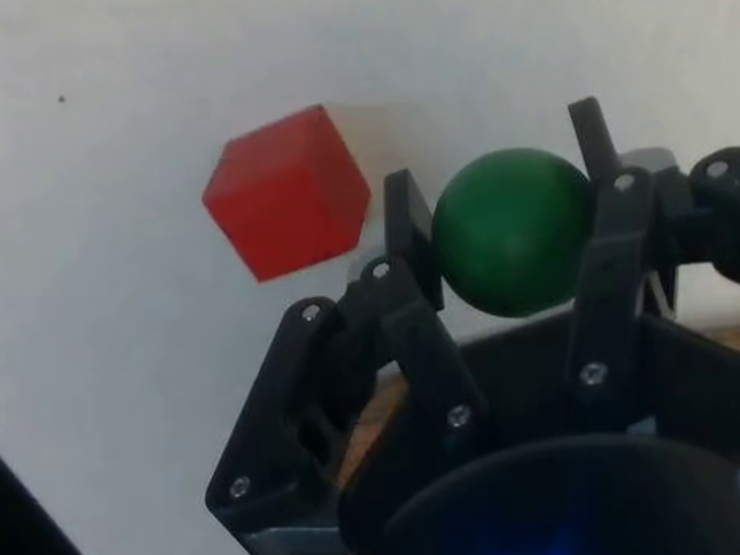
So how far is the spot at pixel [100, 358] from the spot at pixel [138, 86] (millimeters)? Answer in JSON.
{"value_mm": 173}
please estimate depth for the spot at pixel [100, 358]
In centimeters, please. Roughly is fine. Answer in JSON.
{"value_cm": 53}
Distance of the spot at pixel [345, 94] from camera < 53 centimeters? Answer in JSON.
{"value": true}
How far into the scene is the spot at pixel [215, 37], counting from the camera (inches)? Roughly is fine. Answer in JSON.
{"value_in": 16}
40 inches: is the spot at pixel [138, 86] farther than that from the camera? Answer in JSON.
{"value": false}
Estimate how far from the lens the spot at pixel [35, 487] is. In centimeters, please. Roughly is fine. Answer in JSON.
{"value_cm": 61}
